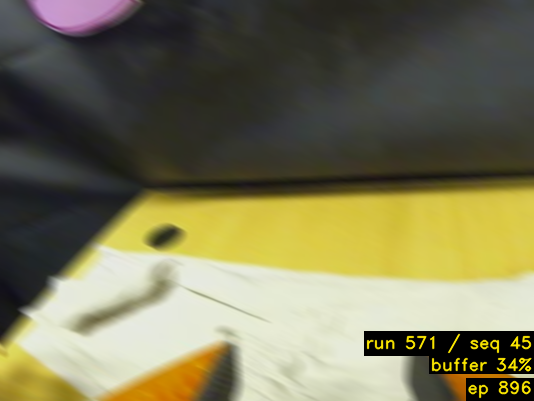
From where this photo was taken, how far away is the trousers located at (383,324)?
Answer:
11.5 in
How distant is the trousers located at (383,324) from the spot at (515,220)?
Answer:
9.8 in
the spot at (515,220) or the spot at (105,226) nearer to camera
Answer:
the spot at (515,220)
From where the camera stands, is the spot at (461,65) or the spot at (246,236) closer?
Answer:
the spot at (461,65)
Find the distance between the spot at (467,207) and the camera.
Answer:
17.2 in
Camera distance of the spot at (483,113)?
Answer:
15.0 in
